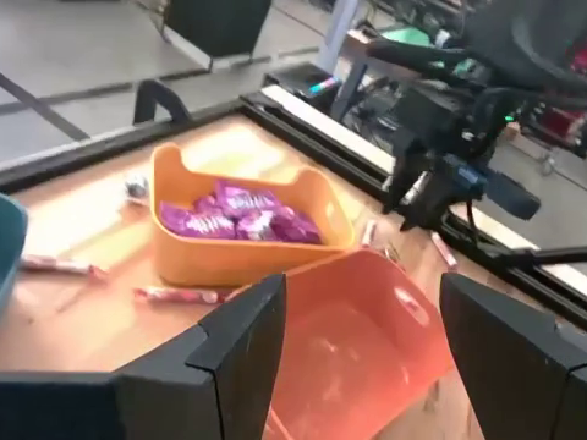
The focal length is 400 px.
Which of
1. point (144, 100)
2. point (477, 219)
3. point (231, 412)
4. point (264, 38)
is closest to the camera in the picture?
point (231, 412)

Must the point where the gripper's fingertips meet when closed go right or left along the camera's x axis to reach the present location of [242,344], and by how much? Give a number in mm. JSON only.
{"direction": "left", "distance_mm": 30}

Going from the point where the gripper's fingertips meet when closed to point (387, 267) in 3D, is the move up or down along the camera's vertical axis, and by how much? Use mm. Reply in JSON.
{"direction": "down", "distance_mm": 28}

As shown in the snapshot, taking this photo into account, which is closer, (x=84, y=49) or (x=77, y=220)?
(x=77, y=220)

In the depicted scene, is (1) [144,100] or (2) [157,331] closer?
(2) [157,331]

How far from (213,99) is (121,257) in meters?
2.441

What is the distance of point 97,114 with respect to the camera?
2098 millimetres

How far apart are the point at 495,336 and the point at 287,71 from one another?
6.620ft

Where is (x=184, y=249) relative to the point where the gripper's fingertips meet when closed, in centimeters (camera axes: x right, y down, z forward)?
(-11.5, 0.6, 24.9)

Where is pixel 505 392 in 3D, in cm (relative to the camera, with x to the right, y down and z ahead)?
(4.0, 3.3, 7.1)

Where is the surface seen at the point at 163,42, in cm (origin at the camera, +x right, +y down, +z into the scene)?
(-96.9, -134.0, 308.8)

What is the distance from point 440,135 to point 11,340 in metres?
0.370

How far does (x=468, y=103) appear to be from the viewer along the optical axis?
0.990 ft

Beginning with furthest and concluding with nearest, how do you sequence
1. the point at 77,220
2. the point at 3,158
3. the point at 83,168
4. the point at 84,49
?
the point at 84,49 → the point at 3,158 → the point at 83,168 → the point at 77,220

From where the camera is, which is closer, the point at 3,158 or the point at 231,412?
the point at 231,412

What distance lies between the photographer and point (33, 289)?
1.161ft

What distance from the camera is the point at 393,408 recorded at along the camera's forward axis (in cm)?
36.5

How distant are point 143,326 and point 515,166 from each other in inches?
169.58

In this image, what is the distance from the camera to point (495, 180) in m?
0.304

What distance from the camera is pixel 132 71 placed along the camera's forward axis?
257.2cm

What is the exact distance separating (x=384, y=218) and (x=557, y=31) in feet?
1.288

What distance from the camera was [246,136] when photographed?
0.665 m

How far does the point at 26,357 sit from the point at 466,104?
386mm

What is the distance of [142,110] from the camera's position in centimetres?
62.7

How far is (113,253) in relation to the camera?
1.333 ft

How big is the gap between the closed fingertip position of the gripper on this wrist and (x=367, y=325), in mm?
339

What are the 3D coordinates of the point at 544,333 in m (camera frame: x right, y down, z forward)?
(0.045, 0.020, 0.066)
